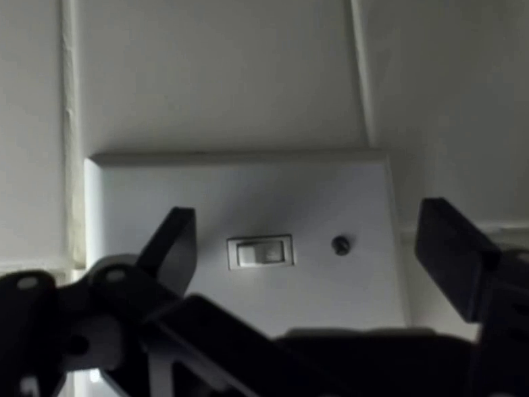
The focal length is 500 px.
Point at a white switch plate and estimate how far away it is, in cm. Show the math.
Pixel: (315, 198)
Edges: (87, 247), (398, 243)
Apparent span = √((398 - 87)² + (247 - 243)²) = 311 px
Actual span ≈ 11.4 cm
Distance from the camera = focal length × actual span / apparent span = 500 × 11.4 / 311 = 18.3 cm
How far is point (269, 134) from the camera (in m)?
0.18
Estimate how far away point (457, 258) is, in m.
0.15
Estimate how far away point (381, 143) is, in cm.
19.7
